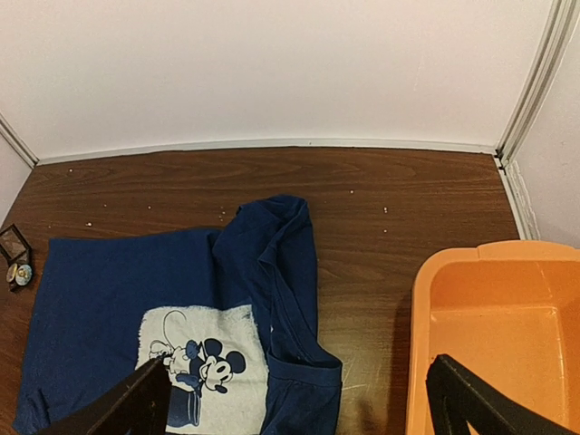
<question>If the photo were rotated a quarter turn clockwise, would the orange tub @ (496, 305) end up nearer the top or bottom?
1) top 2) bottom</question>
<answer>2) bottom</answer>
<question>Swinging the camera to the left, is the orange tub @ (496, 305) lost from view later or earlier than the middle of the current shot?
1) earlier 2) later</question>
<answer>1) earlier</answer>
